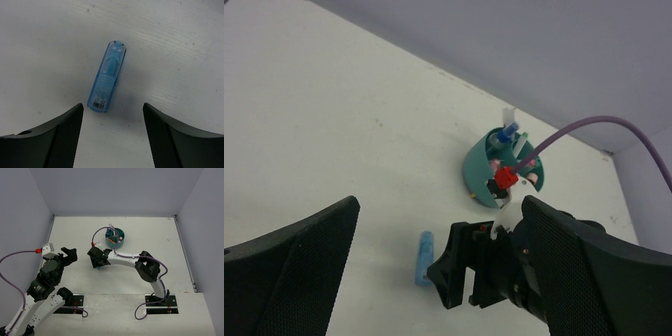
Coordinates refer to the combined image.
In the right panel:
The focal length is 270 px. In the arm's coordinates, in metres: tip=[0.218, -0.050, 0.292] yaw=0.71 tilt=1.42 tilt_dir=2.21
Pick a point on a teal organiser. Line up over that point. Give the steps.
Teal organiser: pixel (477, 171)
Spot straight below the gripper: (344, 289)
Offset right in the image ≈ 0.185 m
Offset up in the image ≈ 0.208 m
Image right, in the arm's axes = (cos(yaw), sin(yaw)) = (cos(0.71), sin(0.71)) = (0.758, 0.652)
Image up, in the arm's axes = (-sin(yaw), cos(yaw)) = (-0.652, 0.758)
Move = offset right · image right + offset up · image up = 0.185 · (0.758, 0.652) + 0.208 · (-0.652, 0.758) = (0.005, 0.278) m
New position = tip + move = (0.218, -0.050) + (0.005, 0.278) = (0.223, 0.228) m
Distance to move = √(0.005² + 0.278²) = 0.278 m
Lined up already (within 0.02 m)? 0.278 ≥ 0.02, so no
